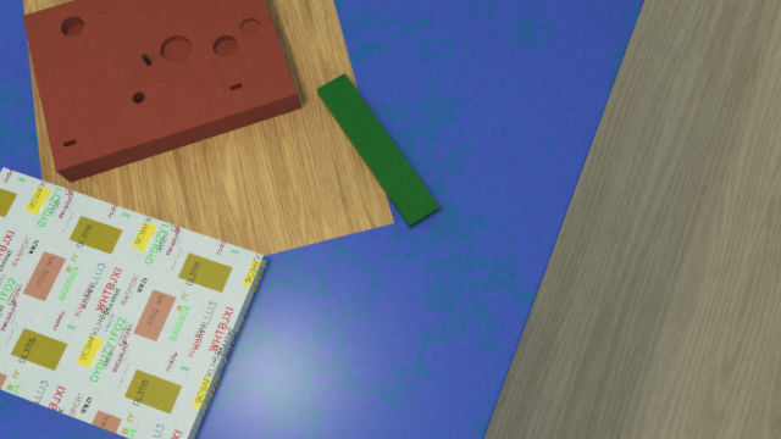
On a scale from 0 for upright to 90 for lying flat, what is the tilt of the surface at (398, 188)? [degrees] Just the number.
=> 90
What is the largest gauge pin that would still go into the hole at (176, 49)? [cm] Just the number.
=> 2.8
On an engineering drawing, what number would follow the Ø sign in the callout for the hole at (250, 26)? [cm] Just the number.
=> 1.8
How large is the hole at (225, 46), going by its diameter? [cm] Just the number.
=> 2.2
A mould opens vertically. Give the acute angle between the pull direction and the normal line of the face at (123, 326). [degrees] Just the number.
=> 0
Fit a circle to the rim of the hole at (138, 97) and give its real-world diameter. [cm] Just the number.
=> 1.1
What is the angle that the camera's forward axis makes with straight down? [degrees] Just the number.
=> 18
